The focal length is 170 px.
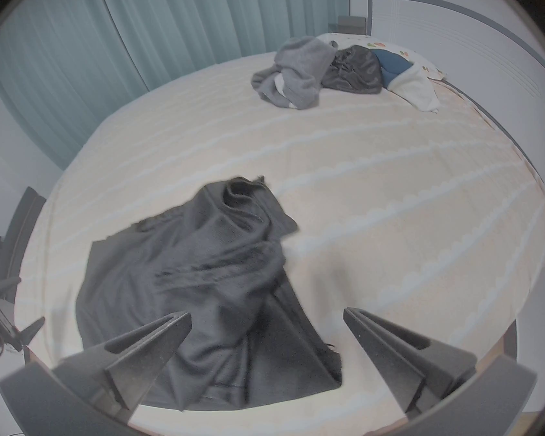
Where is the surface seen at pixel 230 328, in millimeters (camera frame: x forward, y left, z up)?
(115, 33, -87)

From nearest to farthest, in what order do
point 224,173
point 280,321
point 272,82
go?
point 280,321 < point 224,173 < point 272,82

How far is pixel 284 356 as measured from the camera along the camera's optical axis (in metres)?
0.104

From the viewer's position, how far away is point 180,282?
128 millimetres

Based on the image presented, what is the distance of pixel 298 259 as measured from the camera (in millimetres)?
155

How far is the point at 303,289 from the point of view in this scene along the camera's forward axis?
140 mm

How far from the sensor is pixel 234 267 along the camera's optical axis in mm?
141

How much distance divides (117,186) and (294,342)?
1.323ft

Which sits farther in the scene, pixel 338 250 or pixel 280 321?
pixel 338 250

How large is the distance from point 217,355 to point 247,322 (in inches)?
1.52

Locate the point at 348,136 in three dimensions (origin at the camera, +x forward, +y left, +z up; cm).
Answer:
(24.0, -11.9, 13.0)

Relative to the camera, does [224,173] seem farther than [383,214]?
Yes

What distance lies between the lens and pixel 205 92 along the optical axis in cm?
44.6

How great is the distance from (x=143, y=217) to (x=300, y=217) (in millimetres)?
220

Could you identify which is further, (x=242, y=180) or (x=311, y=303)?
(x=242, y=180)

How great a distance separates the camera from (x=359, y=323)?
70 millimetres

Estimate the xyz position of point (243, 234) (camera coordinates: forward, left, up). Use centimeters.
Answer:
(16.1, 2.8, -1.5)

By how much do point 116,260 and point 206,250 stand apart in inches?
5.10

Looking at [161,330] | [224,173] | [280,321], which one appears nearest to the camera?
[161,330]

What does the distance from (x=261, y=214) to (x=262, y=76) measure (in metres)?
0.409

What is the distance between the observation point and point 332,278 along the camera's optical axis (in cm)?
14.2

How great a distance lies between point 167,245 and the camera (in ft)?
0.534

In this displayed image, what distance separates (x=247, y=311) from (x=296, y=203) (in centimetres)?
12.1
